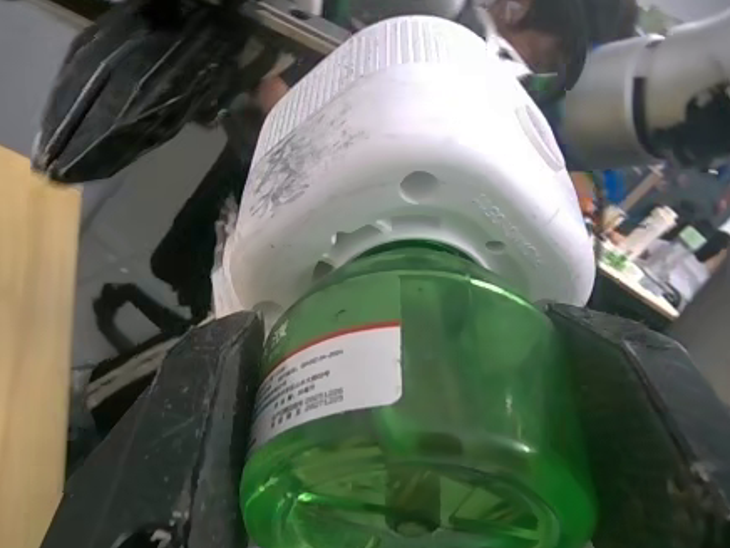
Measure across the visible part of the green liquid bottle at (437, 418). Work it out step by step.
Physical span ≈ 3.9 cm
Opposite edges: (247, 456), (569, 392)
Span in pixels = √((569 - 247)² + (456 - 392)²) = 328 px
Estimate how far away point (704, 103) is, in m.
0.302
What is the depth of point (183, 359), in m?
0.076
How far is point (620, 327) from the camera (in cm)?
8.0
